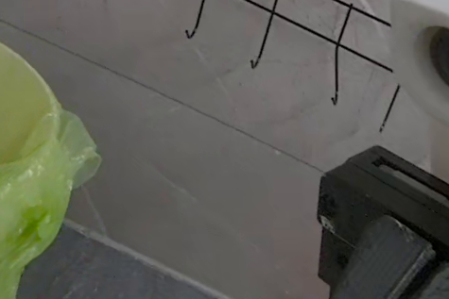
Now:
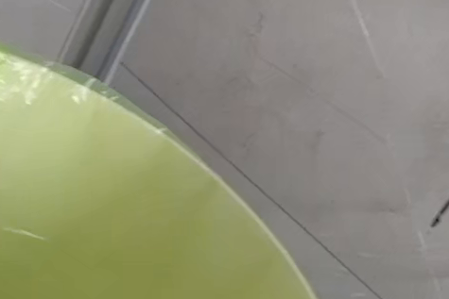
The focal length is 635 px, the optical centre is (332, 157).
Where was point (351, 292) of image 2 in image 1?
[166, 110]
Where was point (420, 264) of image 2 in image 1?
[202, 72]
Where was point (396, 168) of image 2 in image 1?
[162, 8]
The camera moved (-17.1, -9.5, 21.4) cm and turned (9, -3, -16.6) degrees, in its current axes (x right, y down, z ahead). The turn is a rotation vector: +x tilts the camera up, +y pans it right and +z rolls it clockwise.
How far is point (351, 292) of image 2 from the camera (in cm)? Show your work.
Same point in image 1: (166, 110)
Lens distortion: small, but non-square pixels can throw off triangulation
Depth by eye ≈ 56.6 cm
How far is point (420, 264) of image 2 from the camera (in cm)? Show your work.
Same point in image 1: (202, 72)
Lens distortion: small, but non-square pixels can throw off triangulation
Depth by eye ≈ 53.7 cm
